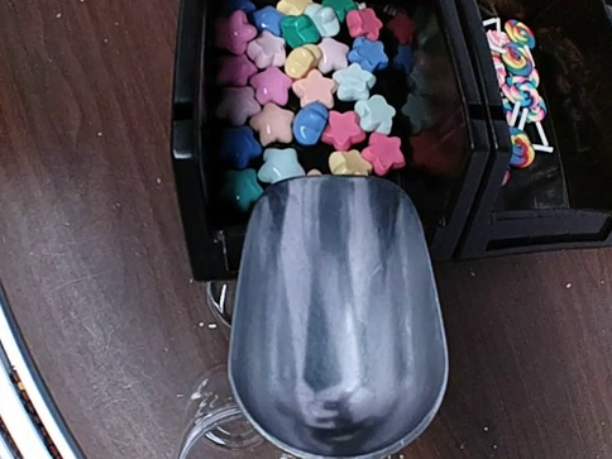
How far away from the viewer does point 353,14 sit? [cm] 22.8 cm
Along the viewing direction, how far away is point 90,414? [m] 0.242 m
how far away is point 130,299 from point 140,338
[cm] 2.6 cm
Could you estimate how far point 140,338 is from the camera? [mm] 258 mm
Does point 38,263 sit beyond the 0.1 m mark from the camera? yes
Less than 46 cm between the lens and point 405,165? yes
